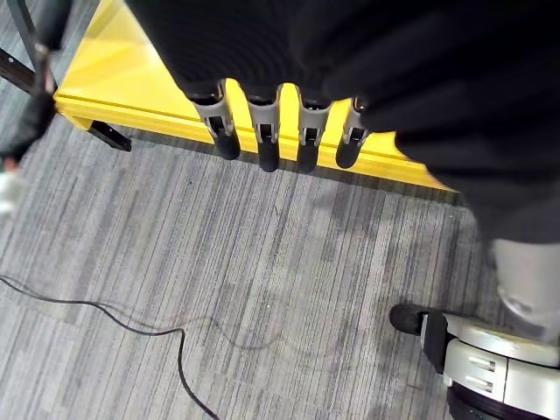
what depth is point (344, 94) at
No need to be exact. 7 centimeters
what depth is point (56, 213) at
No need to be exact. 69 centimeters
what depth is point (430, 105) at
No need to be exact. 6 centimeters
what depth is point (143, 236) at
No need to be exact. 64 centimeters
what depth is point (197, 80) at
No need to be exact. 9 centimeters
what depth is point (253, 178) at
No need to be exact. 64 centimeters
